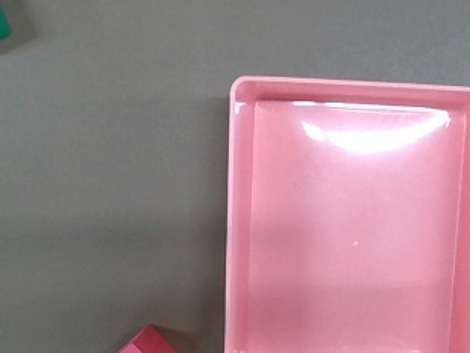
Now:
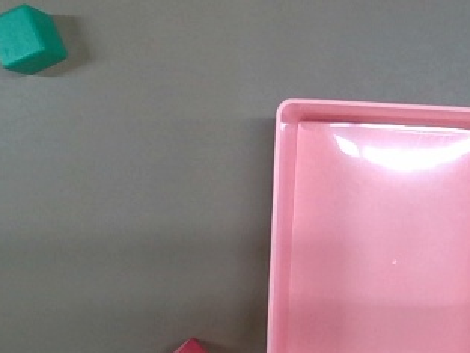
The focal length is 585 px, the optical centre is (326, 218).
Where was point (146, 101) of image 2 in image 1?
[96, 81]
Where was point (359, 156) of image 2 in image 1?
[319, 137]
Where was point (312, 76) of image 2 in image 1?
[269, 53]
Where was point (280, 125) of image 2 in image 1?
[235, 105]
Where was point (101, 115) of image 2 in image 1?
[48, 95]
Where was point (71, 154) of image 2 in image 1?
[17, 136]
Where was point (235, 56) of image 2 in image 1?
[188, 33]
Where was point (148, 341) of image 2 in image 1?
[104, 329]
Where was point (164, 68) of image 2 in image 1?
[114, 46]
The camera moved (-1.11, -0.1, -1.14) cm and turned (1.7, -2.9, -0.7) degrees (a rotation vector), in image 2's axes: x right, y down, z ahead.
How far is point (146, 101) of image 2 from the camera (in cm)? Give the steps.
Match in image 1: (96, 81)
Lens distortion: small
Without the rotation = (96, 81) rotated by (-1.7, 2.9, 0.7) degrees = (132, 99)
Parallax in x = 132 - 146 = -14 px
Pixels from centre = 132 - 326 = -194 px
Depth = (focal length × move right - pixels from centre × move ahead) / parallax = (585 × (-1.11) - (-194) × (-1.14)) / (-14) = (-649.35 - 221.16) / (-14) = -870.51 / (-14) = 62.2 cm
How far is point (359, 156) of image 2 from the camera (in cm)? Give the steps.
Match in image 1: (319, 137)
Lens distortion: small
Without the rotation = (319, 137) rotated by (-1.7, 2.9, 0.7) degrees = (349, 155)
Parallax in x = 349 - 359 = -10 px
Pixels from centre = 349 - 326 = 23 px
Depth = (focal length × move right - pixels from centre × move ahead) / parallax = (585 × (-1.11) - 23 × (-1.14)) / (-10) = (-649.35 - (-26.22)) / (-10) = -623.13 / (-10) = 62.3 cm
